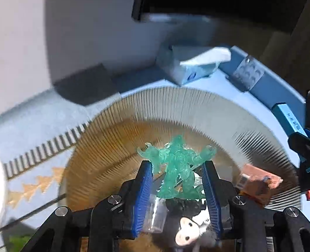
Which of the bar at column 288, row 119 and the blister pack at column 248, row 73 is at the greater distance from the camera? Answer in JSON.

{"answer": "blister pack"}

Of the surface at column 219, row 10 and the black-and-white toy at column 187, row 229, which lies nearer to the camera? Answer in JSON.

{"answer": "black-and-white toy at column 187, row 229"}

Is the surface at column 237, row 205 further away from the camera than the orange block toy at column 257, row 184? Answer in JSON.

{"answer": false}

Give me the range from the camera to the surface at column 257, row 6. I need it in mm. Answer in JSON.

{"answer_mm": 287}

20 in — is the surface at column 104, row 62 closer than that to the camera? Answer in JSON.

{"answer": true}

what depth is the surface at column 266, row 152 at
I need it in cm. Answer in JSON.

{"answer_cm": 22.7}

